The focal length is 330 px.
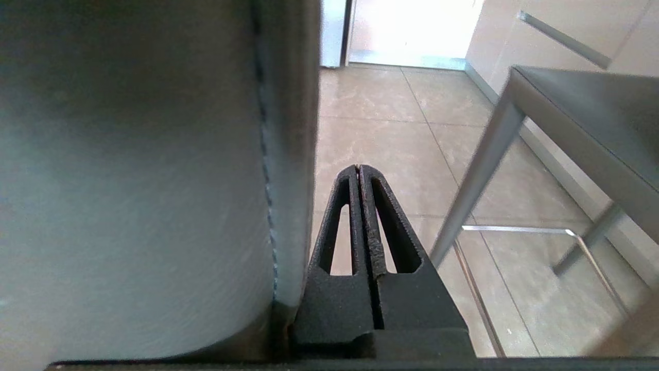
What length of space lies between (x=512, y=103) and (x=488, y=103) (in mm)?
1339

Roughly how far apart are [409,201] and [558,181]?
65.3 cm

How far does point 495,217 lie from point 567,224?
0.250 m

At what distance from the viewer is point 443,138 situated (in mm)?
1494

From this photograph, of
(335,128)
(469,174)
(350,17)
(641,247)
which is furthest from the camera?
(350,17)

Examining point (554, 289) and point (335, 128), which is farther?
point (335, 128)

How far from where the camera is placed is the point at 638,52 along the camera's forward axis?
3.191 ft

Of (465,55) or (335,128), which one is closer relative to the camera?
(335,128)

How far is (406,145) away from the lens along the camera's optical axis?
1425 mm

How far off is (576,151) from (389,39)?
170.6cm

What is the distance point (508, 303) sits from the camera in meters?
0.887

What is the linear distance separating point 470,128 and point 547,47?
0.430 m

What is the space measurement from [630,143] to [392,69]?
5.831ft

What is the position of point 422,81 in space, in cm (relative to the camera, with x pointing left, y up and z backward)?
(-52.9, 61.7, -194.1)

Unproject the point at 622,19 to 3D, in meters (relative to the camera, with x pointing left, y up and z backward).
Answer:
(-0.897, 0.517, -1.028)

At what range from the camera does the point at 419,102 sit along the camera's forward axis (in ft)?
5.701

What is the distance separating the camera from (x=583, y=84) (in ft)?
1.728

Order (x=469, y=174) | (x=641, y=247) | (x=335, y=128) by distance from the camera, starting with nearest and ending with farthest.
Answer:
(x=469, y=174), (x=641, y=247), (x=335, y=128)

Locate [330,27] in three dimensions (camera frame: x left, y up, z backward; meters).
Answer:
(0.008, 0.854, -1.780)

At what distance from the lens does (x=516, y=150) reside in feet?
4.820

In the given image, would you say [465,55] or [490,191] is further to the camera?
[465,55]

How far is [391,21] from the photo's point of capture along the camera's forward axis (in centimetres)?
188.0

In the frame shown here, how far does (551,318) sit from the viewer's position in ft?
2.834
